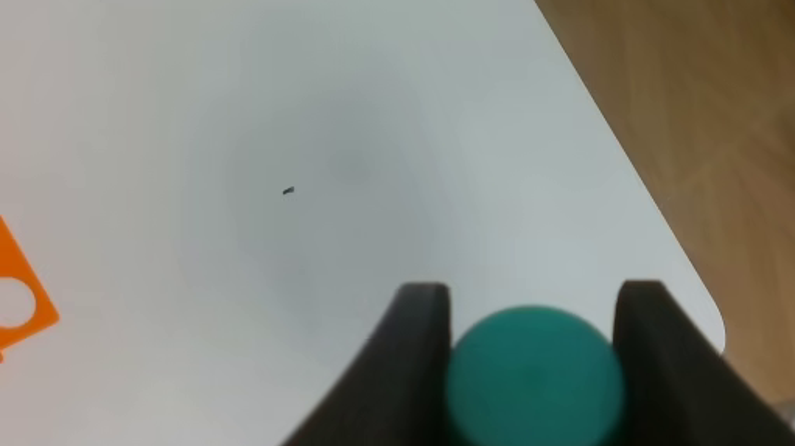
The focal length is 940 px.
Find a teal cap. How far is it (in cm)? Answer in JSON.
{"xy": [532, 397], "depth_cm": 10.3}
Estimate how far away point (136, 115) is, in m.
0.448
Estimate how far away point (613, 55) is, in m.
2.514
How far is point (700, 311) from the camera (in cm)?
74.8
